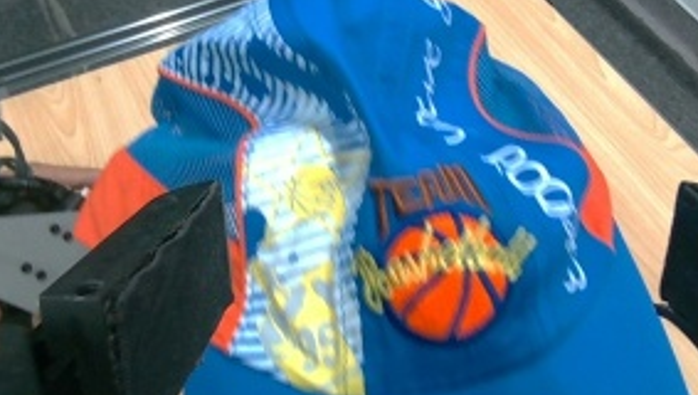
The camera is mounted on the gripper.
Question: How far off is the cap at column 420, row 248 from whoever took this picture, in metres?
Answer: 0.13 metres.

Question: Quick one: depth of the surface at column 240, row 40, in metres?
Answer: 0.16 metres.

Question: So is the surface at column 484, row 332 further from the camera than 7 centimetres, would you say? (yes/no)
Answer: Yes.

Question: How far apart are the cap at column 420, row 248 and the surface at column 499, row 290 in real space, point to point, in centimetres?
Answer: 2 centimetres.

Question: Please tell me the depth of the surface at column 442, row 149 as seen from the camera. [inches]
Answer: 6 inches.

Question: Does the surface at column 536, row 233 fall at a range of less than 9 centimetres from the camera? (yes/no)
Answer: No.

